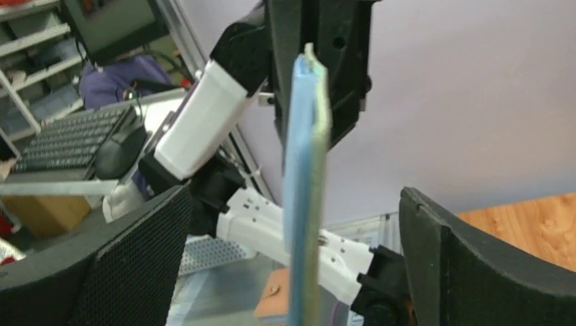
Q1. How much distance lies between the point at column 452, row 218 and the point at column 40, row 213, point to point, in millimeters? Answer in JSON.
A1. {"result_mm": 4402}

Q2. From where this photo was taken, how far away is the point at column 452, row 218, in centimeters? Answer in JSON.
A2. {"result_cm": 11.1}

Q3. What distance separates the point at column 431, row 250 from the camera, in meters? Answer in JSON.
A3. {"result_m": 0.108}

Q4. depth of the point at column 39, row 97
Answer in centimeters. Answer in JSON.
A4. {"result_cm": 408.1}

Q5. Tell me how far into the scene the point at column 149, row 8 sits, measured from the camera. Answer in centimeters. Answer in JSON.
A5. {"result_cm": 59.6}

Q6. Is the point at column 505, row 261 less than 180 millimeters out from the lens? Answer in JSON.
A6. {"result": true}

